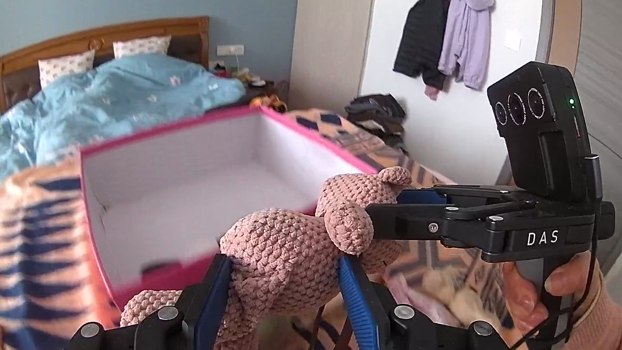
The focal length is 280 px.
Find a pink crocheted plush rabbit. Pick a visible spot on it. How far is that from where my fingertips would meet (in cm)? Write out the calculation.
Where the fingertips would meet: at (286, 262), depth ≈ 13.1 cm
Pink crocheted plush rabbit: at (285, 255), depth ≈ 11.1 cm
Ahead = object depth - fingertip depth = 11.1 - 13.1 = -2.0 cm
Right of the fingertips ≈ 0.0 cm
Down from the fingertips ≈ -0.8 cm
Total distance = √(ahead² + right² + down²) = √((-2.0)² + 0.0² + (-0.8)²) = 2.2 cm
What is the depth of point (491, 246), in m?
0.094
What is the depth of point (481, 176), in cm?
131.0
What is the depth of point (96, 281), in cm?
24.7
